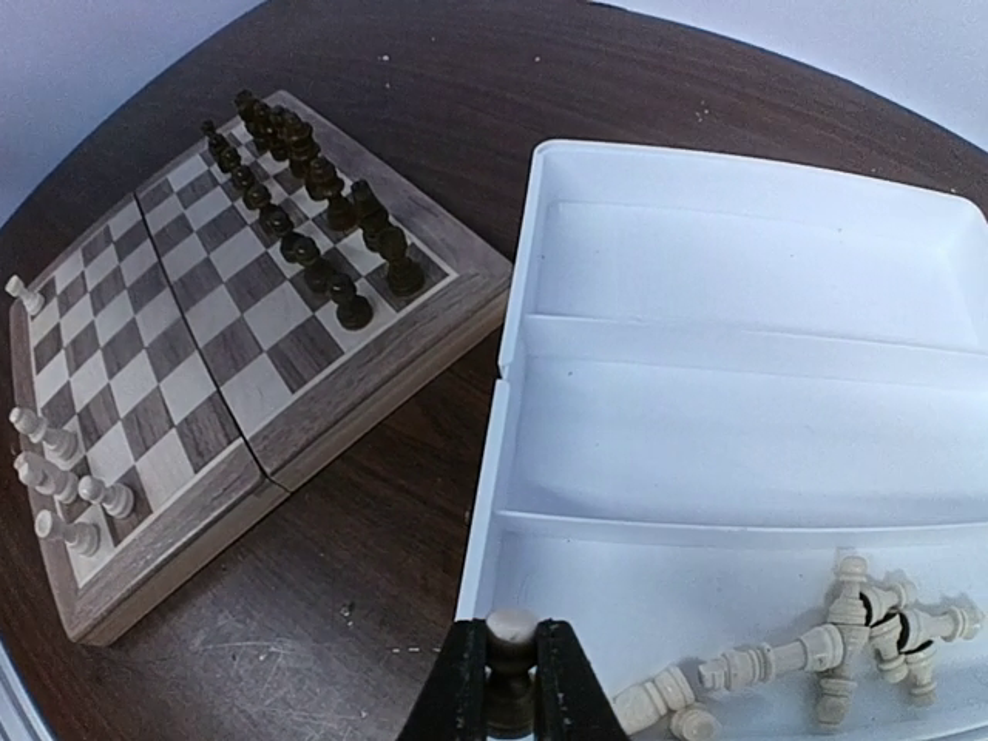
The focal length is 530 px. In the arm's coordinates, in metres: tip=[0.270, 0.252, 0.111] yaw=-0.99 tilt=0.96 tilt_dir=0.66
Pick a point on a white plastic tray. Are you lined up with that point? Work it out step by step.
White plastic tray: at (743, 392)
Going straight down, the gripper lands at: (510, 646)
Offset right in the picture ≈ 0.094 m
Offset up in the picture ≈ 0.100 m
Picture right, in the arm's axes = (cos(yaw), sin(yaw)) = (cos(-0.99), sin(-0.99)) = (0.549, -0.836)
Picture up, in the arm's axes = (-sin(yaw), cos(yaw)) = (0.836, 0.549)
Move = offset right * picture right + offset up * picture up = 0.094 * (0.549, -0.836) + 0.100 * (0.836, 0.549) = (0.135, -0.024) m
New position = tip + move = (0.270, 0.252) + (0.135, -0.024) = (0.405, 0.228) m
Length of the move = sqrt(0.135^2 + (-0.024)^2) = 0.137 m
Lined up (within 0.02 m)? 0.137 >= 0.02, so no
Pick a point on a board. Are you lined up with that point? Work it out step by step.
Board: at (210, 382)
Going straight down, the gripper lands at: (510, 646)
Offset right in the picture ≈ -0.151 m
Offset up in the picture ≈ 0.110 m
Picture right, in the arm's axes = (cos(yaw), sin(yaw)) = (cos(-0.99), sin(-0.99)) = (0.549, -0.836)
Picture up, in the arm's axes = (-sin(yaw), cos(yaw)) = (0.836, 0.549)
Move = offset right * picture right + offset up * picture up = -0.151 * (0.549, -0.836) + 0.110 * (0.836, 0.549) = (0.009, 0.187) m
New position = tip + move = (0.270, 0.252) + (0.009, 0.187) = (0.279, 0.439) m
Length of the move = sqrt(0.009^2 + 0.187^2) = 0.187 m
Lined up (within 0.02 m)? 0.187 >= 0.02, so no
